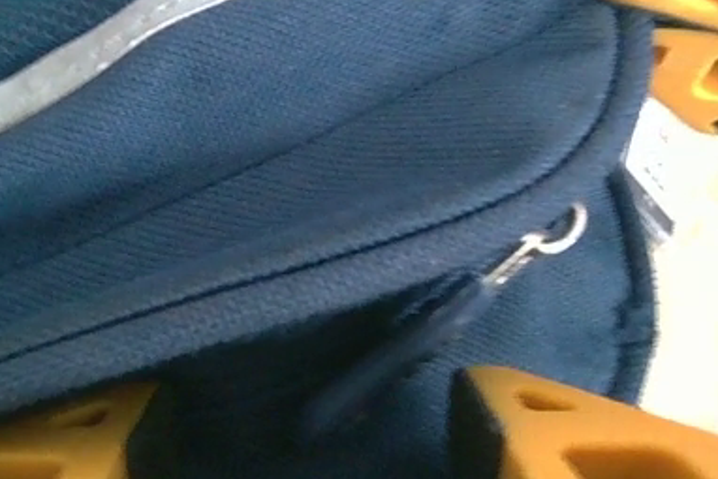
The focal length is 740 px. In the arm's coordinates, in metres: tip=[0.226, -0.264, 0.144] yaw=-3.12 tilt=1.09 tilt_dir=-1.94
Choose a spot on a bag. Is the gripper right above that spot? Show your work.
Bag: at (164, 38)
Spot straight below the gripper: (306, 403)
Gap right in the picture ≈ -0.028 m
Gap up in the picture ≈ 0.041 m
Picture right, in the arm's axes = (cos(yaw), sin(yaw)) = (cos(-3.12), sin(-3.12)) = (-1.000, -0.022)
Picture up, in the arm's axes = (-sin(yaw), cos(yaw)) = (0.022, -1.000)
Move = gap right · picture right + gap up · picture up = -0.028 · (-1.000, -0.022) + 0.041 · (0.022, -1.000) = (0.029, -0.040) m
Goal = tip + move = (0.226, -0.264) + (0.029, -0.040) = (0.255, -0.304) m
Length of the move = √(0.029² + (-0.040)²) = 0.049 m
Lined up (within 0.02 m)? 0.049 ≥ 0.02, so no
